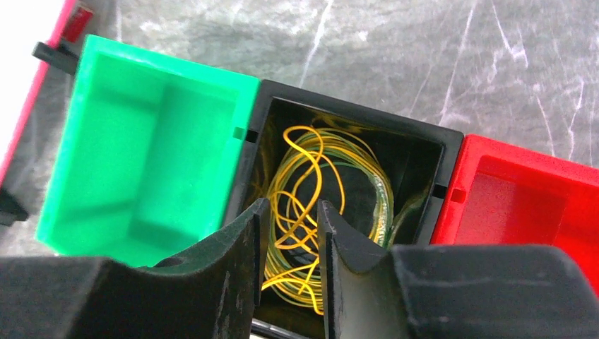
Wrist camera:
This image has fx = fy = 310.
fingertips—the green bin near (161, 109) distance? Measure in centimeters. Return JSON.

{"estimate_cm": 18.7}

Looking down the gripper's axis, how far ahead of the tips is the red plastic bin near (523, 194)? Measure in centimeters. Return JSON.

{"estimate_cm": 5.3}

How far left/right must the TCP travel to sit in line with the red plastic bin near (523, 194)? Measure in centimeters. Return JSON. Use signs: + is right.

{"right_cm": 17.3}

